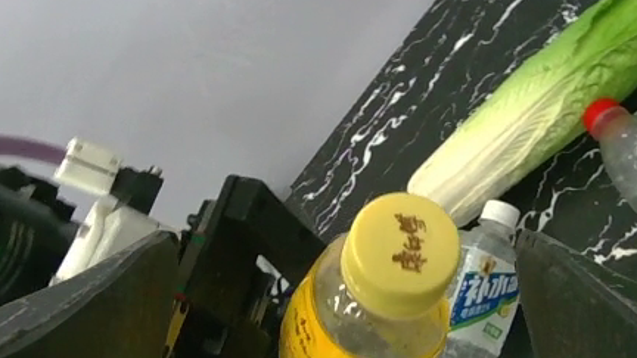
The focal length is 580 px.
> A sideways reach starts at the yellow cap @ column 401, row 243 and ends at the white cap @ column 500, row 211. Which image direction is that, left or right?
right
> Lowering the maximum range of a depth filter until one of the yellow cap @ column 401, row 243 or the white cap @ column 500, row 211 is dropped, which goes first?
the white cap
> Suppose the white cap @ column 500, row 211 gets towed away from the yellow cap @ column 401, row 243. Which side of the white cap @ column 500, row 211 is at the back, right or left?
left
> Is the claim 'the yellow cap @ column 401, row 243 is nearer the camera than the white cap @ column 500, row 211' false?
no
